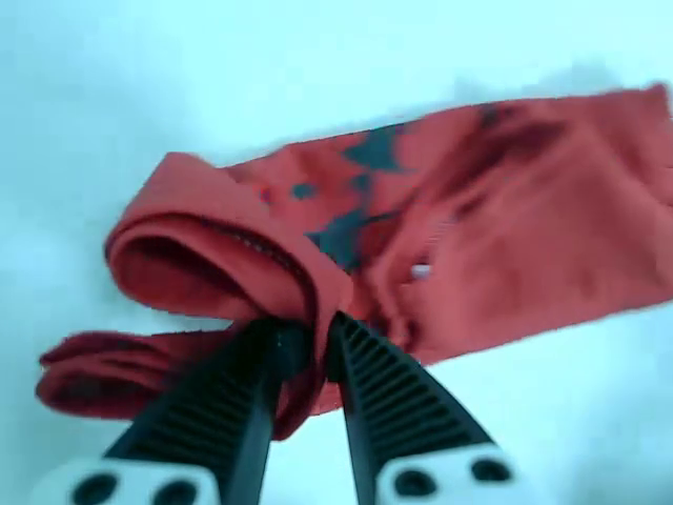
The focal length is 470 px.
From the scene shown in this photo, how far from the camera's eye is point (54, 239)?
23.2 cm

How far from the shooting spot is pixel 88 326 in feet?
0.81

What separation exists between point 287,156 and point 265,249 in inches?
3.49

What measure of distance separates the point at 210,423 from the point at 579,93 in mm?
204

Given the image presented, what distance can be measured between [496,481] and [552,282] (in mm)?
155

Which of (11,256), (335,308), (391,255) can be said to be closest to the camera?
(335,308)

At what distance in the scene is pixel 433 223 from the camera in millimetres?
203

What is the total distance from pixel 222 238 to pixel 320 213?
0.09m

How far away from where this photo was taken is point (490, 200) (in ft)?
0.66

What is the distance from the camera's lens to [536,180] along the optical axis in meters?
0.20

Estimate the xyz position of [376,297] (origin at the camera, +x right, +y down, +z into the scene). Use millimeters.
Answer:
(17, 18, 202)

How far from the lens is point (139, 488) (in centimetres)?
7.1

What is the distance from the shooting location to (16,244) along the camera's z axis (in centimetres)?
23.3

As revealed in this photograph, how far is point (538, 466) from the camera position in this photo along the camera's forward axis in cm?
26.7

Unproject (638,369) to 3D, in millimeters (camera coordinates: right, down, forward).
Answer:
(158, 60, 250)

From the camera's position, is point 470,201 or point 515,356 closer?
point 470,201

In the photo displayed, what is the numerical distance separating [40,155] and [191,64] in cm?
8.3

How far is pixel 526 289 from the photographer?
0.21 meters

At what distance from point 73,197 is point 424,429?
0.676 feet

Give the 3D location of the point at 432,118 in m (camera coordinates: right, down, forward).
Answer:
(0.042, -0.059, 0.206)

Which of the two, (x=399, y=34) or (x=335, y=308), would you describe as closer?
(x=335, y=308)

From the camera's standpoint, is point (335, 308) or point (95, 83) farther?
point (95, 83)

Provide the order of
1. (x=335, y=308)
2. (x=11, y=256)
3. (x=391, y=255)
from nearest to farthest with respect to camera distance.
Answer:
(x=335, y=308) → (x=391, y=255) → (x=11, y=256)
